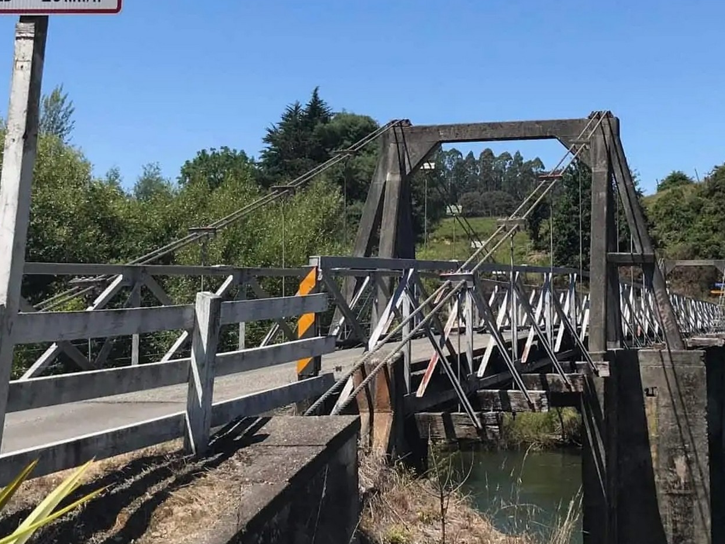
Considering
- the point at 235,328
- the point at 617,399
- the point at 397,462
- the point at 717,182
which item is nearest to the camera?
the point at 397,462

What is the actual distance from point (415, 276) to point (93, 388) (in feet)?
15.6

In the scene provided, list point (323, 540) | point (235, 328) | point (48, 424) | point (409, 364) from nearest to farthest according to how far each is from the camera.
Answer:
point (323, 540) < point (48, 424) < point (409, 364) < point (235, 328)

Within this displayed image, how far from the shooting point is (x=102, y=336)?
181 inches

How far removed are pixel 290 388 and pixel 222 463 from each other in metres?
1.30

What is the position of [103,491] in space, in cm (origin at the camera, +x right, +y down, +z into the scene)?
(-94, 80, 430)

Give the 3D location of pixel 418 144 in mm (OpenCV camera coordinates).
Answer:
(832, -1877, 16176)

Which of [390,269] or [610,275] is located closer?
[390,269]

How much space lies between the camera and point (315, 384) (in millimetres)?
6601

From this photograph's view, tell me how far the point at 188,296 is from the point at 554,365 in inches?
445

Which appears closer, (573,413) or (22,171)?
(22,171)

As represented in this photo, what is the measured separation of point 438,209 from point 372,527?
6009cm

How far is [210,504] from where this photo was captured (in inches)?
172

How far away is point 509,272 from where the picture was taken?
12.5m

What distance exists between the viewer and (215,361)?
516 cm

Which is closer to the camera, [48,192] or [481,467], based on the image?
[481,467]

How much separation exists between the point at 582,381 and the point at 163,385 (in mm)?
9207

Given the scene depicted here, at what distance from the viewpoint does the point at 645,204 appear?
55.4m

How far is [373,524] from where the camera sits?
5958 millimetres

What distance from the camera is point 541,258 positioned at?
4821 centimetres

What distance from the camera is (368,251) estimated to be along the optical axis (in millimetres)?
15411

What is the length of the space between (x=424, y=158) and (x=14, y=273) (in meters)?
12.4

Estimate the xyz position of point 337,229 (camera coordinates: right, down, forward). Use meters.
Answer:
(-0.67, -1.23, 31.35)
